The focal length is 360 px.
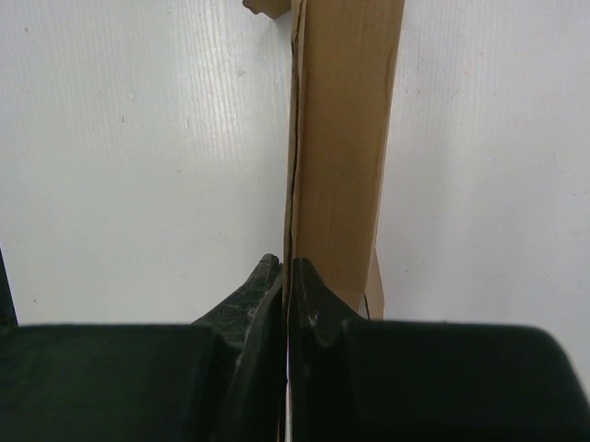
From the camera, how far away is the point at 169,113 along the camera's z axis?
29.6 centimetres

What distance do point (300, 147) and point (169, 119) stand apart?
15.5cm

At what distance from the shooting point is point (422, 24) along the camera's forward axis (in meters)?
0.258

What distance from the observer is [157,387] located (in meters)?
0.030

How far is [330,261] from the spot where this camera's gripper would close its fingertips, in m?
0.068

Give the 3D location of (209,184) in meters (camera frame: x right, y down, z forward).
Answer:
(-0.070, -0.028, 0.307)

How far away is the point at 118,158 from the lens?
0.311 m

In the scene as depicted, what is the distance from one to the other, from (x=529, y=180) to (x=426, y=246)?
0.091 meters

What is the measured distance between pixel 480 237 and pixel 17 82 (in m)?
0.408

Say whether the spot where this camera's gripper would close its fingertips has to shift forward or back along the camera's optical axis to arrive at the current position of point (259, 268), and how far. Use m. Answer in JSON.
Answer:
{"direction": "back", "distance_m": 0.027}

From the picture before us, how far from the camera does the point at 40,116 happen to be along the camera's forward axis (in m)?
0.310

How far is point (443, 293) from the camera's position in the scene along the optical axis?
305 mm

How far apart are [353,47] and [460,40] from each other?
0.421 ft

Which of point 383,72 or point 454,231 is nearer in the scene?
point 383,72

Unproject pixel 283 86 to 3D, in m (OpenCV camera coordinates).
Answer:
(-0.007, -0.103, 0.280)

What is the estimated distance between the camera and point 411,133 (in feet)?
0.911

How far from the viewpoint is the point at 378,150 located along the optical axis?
19.1 centimetres

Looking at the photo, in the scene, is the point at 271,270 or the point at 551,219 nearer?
the point at 271,270

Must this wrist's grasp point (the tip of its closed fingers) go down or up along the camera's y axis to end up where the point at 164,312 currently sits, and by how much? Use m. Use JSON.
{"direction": "down", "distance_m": 0.071}

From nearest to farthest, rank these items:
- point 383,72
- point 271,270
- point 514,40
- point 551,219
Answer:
point 271,270, point 383,72, point 514,40, point 551,219

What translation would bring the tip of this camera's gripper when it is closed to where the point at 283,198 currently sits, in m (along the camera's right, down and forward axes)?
(-0.005, -0.035, 0.153)

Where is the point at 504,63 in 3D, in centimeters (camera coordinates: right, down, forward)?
(15.3, -11.1, 25.8)

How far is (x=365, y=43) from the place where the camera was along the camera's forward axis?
177 mm

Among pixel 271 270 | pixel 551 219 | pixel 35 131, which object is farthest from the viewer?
pixel 35 131

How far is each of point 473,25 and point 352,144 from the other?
0.497 feet

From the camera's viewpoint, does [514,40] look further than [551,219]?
No

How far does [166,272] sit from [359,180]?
0.710ft
